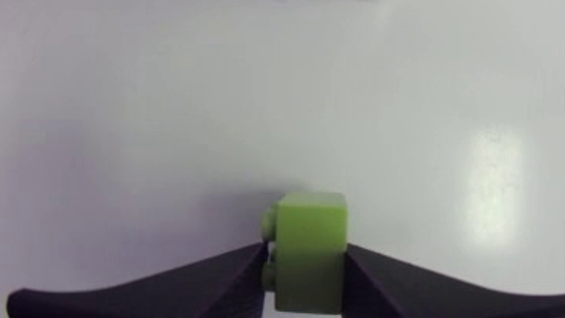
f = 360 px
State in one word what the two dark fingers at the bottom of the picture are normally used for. gripping
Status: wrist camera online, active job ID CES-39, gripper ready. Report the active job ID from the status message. CES-39
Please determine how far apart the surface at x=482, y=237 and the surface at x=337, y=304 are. approximately 8.5 cm
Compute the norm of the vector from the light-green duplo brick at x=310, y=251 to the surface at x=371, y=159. approximately 6.0 cm
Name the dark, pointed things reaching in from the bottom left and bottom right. gripper fingers
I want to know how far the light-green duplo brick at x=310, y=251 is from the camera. approximately 9.6 cm
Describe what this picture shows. A green toy brick sits between two dark gripper fingers above a plain, pale, shiny surface.
